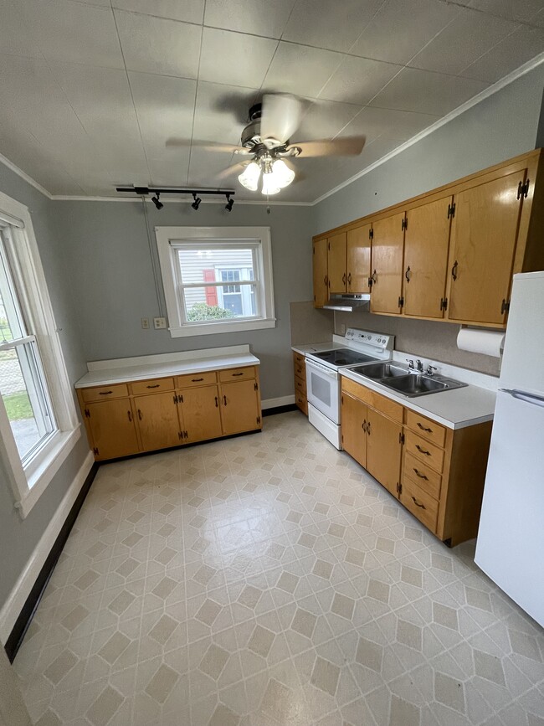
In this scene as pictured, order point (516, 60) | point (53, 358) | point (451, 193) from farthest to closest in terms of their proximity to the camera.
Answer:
point (53, 358) → point (451, 193) → point (516, 60)

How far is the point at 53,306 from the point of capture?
2.39 metres

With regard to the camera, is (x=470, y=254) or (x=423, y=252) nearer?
(x=470, y=254)

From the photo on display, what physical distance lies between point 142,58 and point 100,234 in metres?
2.04

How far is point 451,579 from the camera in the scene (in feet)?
5.18

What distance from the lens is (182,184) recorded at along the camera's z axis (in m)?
2.64

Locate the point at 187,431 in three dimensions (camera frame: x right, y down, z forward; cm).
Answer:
(-89, 72, 304)

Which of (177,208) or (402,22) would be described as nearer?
(402,22)

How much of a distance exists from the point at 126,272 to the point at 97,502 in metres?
2.17

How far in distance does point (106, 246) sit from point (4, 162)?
1013 mm

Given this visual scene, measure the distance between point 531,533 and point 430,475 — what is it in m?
0.51

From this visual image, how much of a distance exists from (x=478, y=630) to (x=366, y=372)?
1.74 meters

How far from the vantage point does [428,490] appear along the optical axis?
5.83 feet

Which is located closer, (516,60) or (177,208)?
(516,60)

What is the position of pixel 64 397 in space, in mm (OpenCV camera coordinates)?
(-1721, 285, 2404)

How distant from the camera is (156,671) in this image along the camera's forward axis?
4.14 feet

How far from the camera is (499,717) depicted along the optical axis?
107cm

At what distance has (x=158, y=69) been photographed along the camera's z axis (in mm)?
1237

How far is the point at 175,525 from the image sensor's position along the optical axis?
6.81 ft

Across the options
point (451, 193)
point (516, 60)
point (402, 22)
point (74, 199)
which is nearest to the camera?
point (402, 22)

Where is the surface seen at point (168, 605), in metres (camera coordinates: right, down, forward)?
(-0.55, 1.28, 1.53)

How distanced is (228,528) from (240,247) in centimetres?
281

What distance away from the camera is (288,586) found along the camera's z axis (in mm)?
1597
